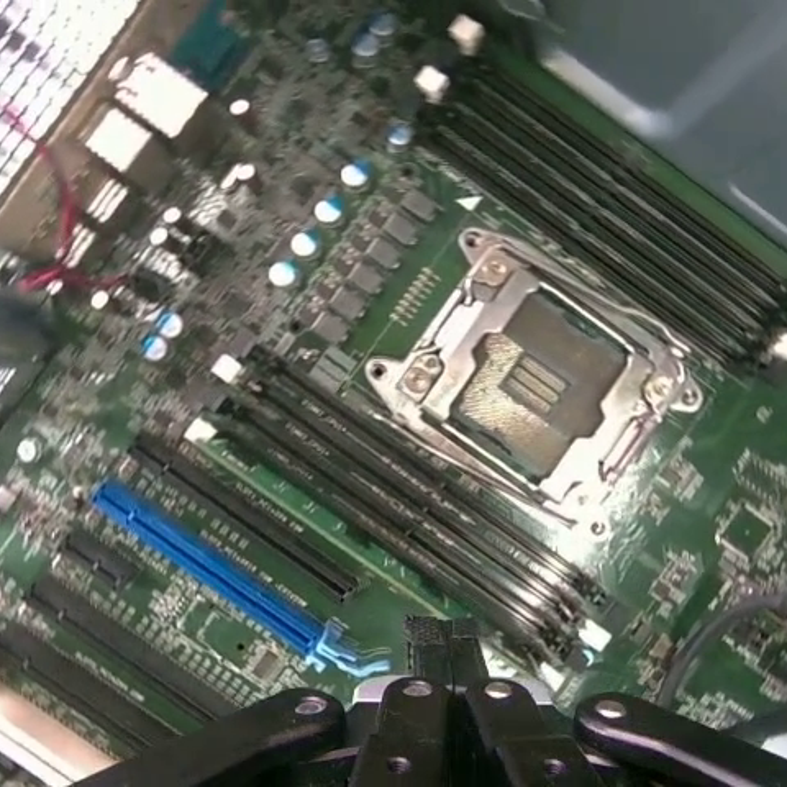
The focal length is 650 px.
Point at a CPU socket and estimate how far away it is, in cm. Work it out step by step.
Pixel: (538, 384)
Edges: (439, 312), (639, 455)
Size in the image = √((639 - 439)² + (455 - 312)²) = 246 px
Physical size ≈ 8.5 cm
Depth = focal length · physical size / size in the image = 650 · 8.5 / 246 = 22.5 cm
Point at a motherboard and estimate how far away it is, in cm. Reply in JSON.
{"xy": [418, 348], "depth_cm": 22.1}
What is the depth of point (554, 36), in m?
0.213
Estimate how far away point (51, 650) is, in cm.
22.1
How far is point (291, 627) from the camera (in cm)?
21.6
